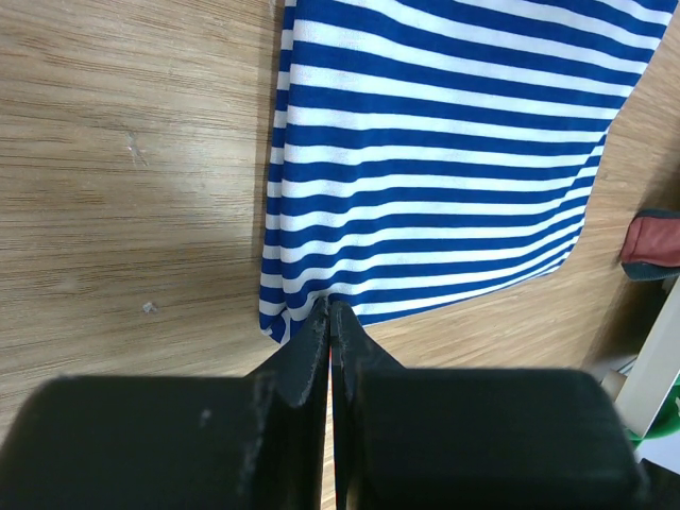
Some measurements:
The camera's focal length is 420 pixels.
real distance the spot at pixel (340, 69) to the spot at pixel (622, 360): 23.0 inches
which farther the spot at pixel (539, 256) or the spot at pixel (523, 58): The spot at pixel (539, 256)
the spot at pixel (622, 360) distance from lens: 21.0 inches
depth reading for the spot at pixel (638, 398): 15.9 inches
